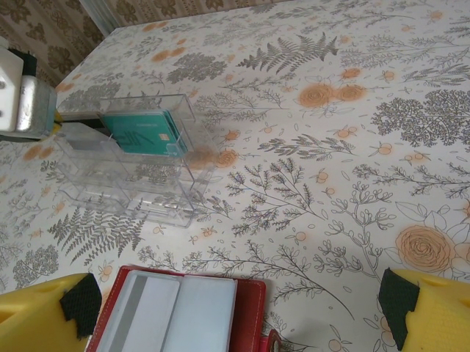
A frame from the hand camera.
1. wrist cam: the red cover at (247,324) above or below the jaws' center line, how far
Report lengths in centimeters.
13.2cm down
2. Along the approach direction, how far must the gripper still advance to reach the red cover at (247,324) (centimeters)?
roughly 8.6cm
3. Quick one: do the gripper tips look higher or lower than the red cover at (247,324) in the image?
higher
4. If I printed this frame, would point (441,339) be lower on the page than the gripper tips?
yes
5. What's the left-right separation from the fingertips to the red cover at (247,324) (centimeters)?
0.7cm to the right
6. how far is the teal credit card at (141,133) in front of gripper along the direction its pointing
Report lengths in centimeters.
roughly 22.9cm
